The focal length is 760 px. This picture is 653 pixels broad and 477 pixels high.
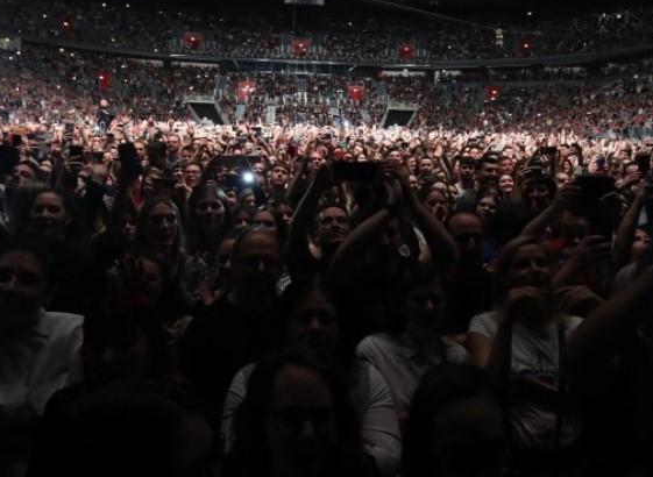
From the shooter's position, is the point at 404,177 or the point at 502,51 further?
the point at 502,51

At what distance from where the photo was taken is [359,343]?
3.19 meters

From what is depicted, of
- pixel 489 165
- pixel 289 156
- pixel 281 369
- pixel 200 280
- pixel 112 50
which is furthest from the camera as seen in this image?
pixel 112 50

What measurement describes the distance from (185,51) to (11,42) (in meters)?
15.3

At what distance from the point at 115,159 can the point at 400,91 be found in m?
45.6

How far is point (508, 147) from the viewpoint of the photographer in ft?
44.8

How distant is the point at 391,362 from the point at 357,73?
52.3 metres

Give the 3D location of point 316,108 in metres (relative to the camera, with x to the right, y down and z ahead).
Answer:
(-0.69, -8.48, 49.16)

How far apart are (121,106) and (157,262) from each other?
4634cm

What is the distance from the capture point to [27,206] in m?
4.57

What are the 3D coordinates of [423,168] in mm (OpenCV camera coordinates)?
(1250, -913, 9769)

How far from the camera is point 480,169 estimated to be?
823 cm

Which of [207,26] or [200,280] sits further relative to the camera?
[207,26]

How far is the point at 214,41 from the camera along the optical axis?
172ft

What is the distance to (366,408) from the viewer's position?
2547mm

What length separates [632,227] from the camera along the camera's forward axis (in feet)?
14.2

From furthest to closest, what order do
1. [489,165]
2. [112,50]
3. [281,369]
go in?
[112,50] > [489,165] > [281,369]

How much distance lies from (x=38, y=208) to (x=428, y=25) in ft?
174

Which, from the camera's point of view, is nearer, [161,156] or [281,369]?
[281,369]

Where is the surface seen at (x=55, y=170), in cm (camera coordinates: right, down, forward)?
(-280, -70, 780)

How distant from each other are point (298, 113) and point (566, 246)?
44021 mm

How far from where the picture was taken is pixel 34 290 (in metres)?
2.82

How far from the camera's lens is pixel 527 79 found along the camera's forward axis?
50.5m
